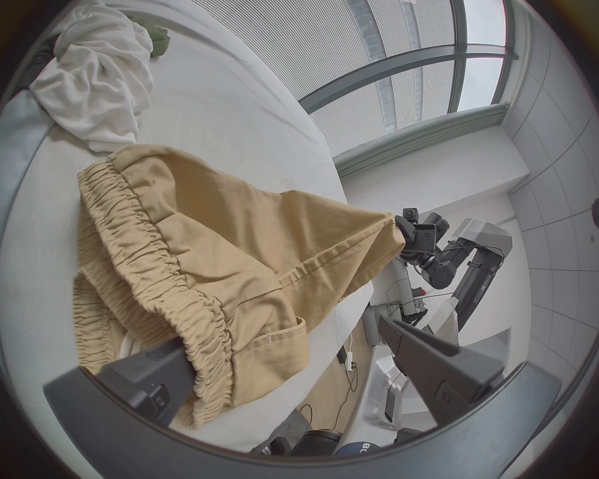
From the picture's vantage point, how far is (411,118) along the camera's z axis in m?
1.23

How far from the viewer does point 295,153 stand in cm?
50.4

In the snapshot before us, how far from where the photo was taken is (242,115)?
0.30m

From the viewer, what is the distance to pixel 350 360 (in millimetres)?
1319

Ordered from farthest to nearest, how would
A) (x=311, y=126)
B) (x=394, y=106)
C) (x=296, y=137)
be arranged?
(x=394, y=106) > (x=311, y=126) > (x=296, y=137)

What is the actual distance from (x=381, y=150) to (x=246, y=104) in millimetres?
1769

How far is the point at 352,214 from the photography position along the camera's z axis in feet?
0.76

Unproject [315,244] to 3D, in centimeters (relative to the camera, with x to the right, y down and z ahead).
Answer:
(2.7, 0.8, 24.6)

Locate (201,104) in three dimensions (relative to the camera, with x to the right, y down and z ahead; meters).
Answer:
(-0.166, -0.234, 0.201)

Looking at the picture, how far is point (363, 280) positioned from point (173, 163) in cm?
27.6

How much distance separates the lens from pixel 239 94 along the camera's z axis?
0.30 m

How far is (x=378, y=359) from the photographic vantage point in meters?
0.33

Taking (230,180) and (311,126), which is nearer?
(230,180)

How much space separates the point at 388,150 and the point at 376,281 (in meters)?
1.88

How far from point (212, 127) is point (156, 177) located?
202mm

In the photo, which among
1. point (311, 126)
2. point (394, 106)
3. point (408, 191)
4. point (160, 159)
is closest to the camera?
point (160, 159)

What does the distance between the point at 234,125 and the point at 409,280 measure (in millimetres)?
2630

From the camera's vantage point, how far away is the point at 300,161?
0.52 metres

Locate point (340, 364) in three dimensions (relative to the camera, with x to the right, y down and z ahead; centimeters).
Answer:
(38.3, 112.8, 120.8)

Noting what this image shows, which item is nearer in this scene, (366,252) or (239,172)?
(366,252)

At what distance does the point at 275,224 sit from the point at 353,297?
487 mm

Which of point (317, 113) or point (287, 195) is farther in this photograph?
point (317, 113)

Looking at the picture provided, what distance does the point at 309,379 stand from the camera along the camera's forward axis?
0.23 metres
